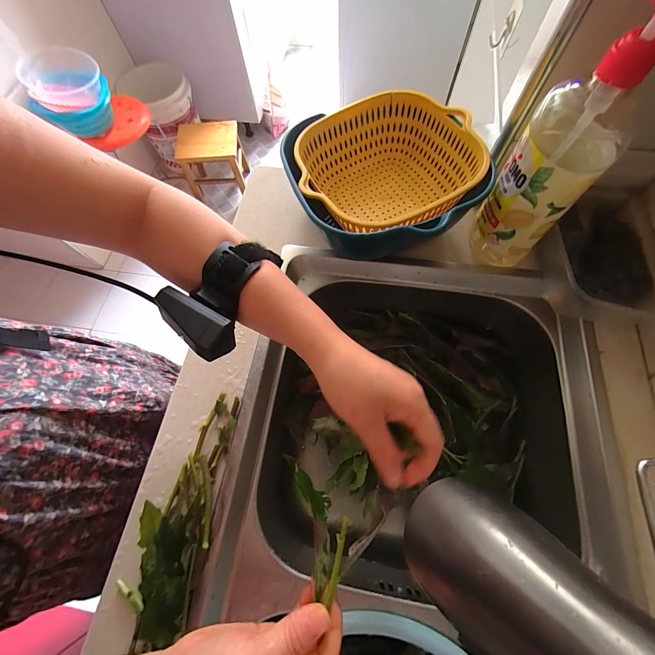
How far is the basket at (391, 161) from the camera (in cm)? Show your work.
Endpoints: (294, 159), (489, 159)
Physical span: about 28.9 cm
Span in the image = 489 - 294 = 195 px
Focal length: about 290 px
Distance = focal length * physical span / span in the image = 290 * 28.9 / 195 = 43.0 cm
